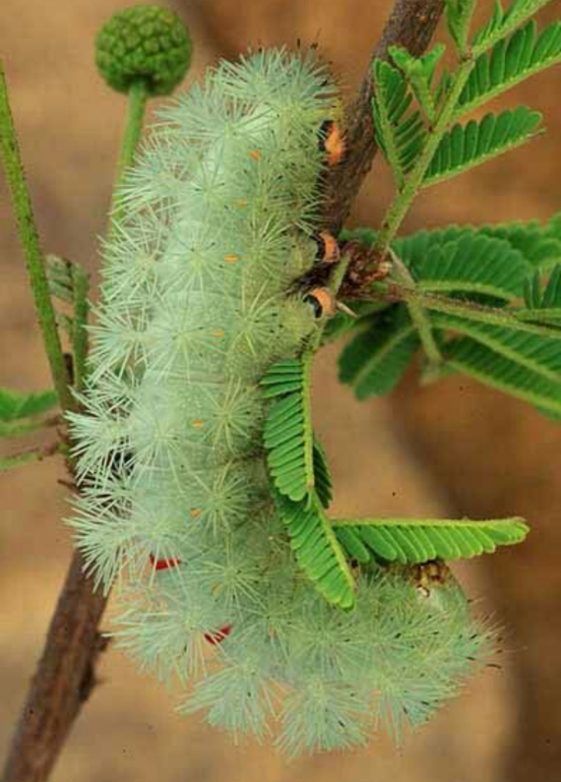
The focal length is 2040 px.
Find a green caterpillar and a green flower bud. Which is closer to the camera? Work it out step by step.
Green caterpillar: pixel (247, 439), depth ≈ 18.0 cm
Green flower bud: pixel (144, 49), depth ≈ 20.8 cm
Depths: 18.0 < 20.8
Closer to the camera: green caterpillar
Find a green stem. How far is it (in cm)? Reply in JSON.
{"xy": [421, 165], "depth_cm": 17.4}
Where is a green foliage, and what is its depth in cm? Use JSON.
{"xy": [425, 538], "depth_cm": 16.6}
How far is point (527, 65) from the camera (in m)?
0.170
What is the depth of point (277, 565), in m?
0.180
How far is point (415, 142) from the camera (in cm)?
17.6
